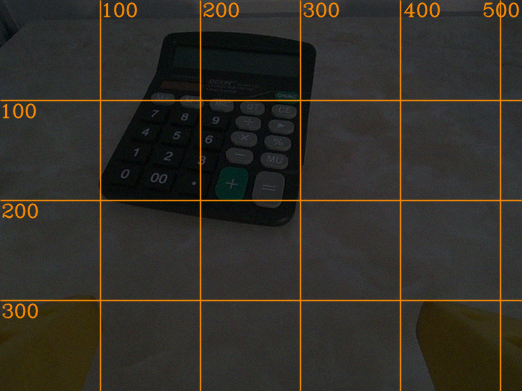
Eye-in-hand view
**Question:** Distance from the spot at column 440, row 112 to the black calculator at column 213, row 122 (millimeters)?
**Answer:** around 181 millimetres

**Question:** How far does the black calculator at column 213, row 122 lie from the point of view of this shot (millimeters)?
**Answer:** around 209 millimetres

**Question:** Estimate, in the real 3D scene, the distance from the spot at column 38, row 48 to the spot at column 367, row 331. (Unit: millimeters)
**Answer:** around 398 millimetres

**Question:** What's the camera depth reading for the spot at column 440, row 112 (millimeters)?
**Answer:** around 253 millimetres

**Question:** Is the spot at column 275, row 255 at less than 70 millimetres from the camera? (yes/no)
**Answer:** no

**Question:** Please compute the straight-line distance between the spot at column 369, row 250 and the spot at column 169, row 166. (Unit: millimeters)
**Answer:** around 124 millimetres

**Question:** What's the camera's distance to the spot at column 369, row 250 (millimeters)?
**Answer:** around 174 millimetres

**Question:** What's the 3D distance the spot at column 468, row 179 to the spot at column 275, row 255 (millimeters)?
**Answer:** around 140 millimetres

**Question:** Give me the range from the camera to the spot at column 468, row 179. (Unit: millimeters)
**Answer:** around 207 millimetres

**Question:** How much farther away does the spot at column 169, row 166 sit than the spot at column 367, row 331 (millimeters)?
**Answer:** around 46 millimetres

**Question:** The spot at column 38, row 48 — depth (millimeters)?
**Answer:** around 330 millimetres

